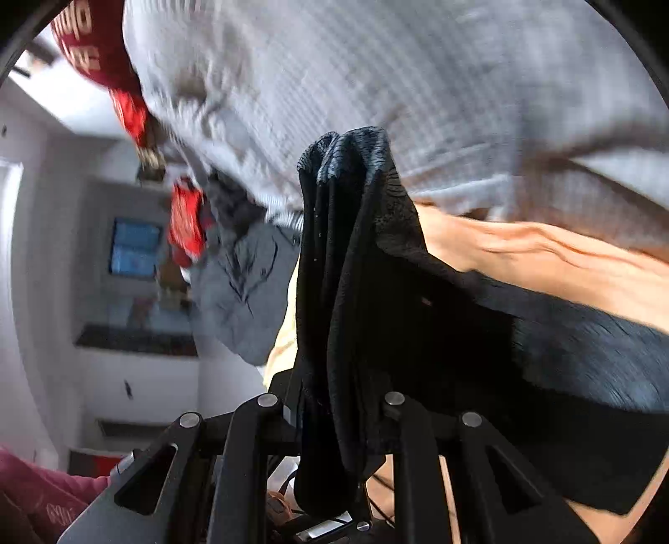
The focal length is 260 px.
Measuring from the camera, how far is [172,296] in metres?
3.809

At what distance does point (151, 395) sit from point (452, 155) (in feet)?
14.711

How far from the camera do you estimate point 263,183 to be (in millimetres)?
522

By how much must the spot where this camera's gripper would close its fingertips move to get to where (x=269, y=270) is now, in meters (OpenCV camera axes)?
(-0.150, -0.074, 0.505)

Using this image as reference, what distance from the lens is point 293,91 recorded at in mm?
226

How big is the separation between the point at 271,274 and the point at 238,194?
0.937 ft

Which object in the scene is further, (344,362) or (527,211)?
(527,211)

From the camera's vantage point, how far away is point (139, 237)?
3.160 m

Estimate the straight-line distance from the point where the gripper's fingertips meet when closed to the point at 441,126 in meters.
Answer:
0.202

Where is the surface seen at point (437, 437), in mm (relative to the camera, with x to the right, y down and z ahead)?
(34, 47, 65)

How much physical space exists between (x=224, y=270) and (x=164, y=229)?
3433mm

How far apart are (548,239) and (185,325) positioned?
15.016 feet

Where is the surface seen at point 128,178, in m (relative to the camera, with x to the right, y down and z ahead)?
(-2.861, -1.538, 2.609)

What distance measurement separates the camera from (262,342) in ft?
2.012

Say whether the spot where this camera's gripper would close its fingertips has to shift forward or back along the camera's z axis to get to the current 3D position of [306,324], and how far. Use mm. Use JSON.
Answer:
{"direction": "back", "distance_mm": 32}

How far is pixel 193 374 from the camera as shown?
3.507m

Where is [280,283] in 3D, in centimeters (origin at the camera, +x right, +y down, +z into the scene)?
(-11.0, -0.6, 58.2)

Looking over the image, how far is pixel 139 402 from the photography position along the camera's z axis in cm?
292.9

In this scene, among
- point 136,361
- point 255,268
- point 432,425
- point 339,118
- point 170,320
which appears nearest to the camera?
point 432,425

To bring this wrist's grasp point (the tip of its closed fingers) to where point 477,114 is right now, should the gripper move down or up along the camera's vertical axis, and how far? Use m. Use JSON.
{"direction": "up", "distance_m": 0.167}

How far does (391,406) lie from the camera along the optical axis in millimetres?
77

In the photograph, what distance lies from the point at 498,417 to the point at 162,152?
1.244m

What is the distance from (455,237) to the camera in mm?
276

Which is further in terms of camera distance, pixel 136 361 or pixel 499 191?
pixel 136 361

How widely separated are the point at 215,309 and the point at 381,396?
83.7cm

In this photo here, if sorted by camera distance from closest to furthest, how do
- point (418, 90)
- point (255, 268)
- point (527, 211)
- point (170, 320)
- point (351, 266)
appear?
point (351, 266)
point (418, 90)
point (527, 211)
point (255, 268)
point (170, 320)

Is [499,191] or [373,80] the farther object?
[499,191]
